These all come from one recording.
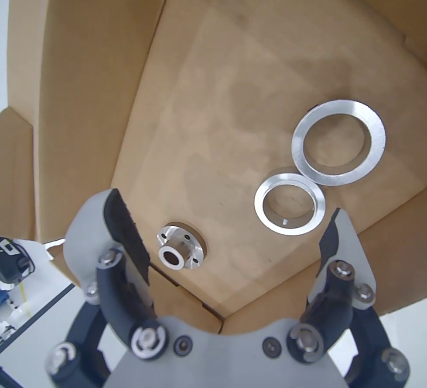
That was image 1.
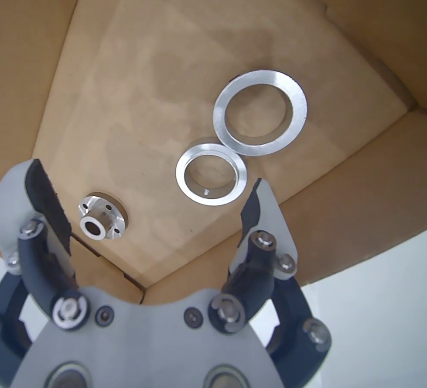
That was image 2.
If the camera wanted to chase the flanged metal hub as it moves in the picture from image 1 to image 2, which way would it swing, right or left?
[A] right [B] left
B
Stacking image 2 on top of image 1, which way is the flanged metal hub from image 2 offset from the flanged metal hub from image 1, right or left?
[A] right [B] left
B
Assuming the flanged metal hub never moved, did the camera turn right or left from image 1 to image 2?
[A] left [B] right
B
